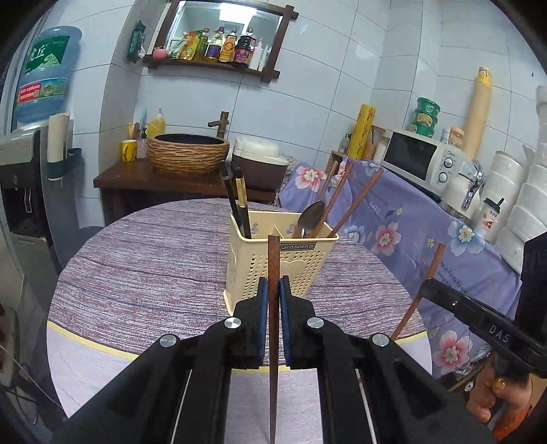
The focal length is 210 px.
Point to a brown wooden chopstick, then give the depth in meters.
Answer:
(273, 263), 0.118 meters

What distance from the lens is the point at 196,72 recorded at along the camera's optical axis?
0.848 m

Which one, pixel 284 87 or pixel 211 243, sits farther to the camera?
pixel 284 87

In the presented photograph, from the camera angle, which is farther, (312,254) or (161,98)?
(161,98)

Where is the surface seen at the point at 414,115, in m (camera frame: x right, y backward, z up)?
(0.814, -0.883, 0.661)

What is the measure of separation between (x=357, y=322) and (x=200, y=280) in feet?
0.982

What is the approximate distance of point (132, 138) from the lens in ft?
2.849

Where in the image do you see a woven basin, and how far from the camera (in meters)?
[187,153], 0.710 meters

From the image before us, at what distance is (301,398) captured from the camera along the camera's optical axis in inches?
8.14

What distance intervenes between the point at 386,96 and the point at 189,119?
124.1 centimetres

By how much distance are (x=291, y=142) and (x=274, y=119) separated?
18.5 centimetres

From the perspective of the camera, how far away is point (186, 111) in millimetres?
955

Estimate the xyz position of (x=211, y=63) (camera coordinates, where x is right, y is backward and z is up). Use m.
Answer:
(-0.315, -0.782, 0.840)

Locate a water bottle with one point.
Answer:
(46,71)

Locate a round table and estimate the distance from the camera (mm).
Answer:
(136, 259), 344 mm

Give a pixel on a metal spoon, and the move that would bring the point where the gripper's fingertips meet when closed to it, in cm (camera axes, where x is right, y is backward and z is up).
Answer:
[310,214], offset (5.4, -17.6, 5.6)

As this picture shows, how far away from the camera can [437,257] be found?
0.150m

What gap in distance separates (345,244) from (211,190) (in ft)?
1.718

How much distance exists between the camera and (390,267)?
76.2cm

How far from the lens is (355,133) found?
1.110 meters

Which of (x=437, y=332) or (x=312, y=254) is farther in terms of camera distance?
(x=437, y=332)

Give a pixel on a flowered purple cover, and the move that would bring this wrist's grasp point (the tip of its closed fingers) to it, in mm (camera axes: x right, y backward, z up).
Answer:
(444,232), offset (627, -451, 25)

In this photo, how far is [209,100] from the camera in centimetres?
96.3
